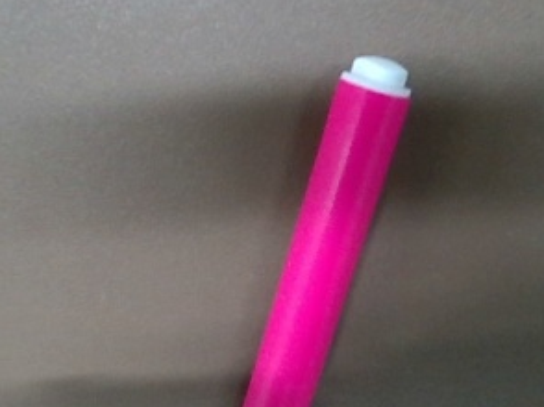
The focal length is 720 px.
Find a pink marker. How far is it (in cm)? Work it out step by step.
Position in the image: (370, 98)
Edges: (271, 310), (333, 330)
Apparent span = sqrt((333 - 271)^2 + (330 - 310)^2) = 65 px
True span ≈ 1.4 cm
Depth = focal length * true span / apparent span = 720 * 1.4 / 65 = 15.5 cm
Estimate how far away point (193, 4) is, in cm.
15.6
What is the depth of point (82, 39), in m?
0.160
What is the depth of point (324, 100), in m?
0.160
